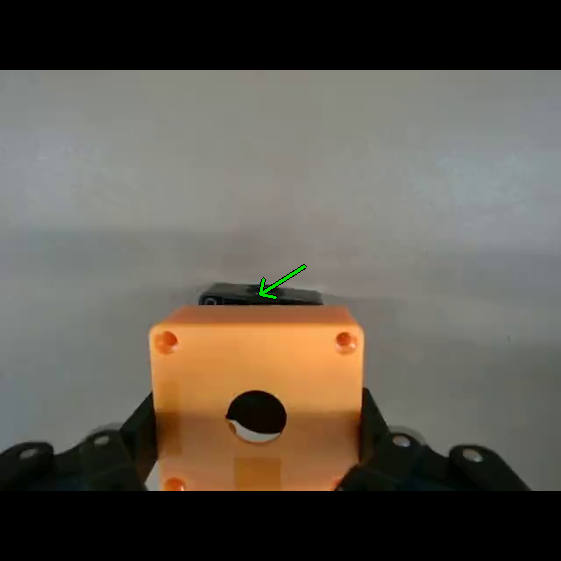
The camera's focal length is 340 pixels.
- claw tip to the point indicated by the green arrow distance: 6 cm
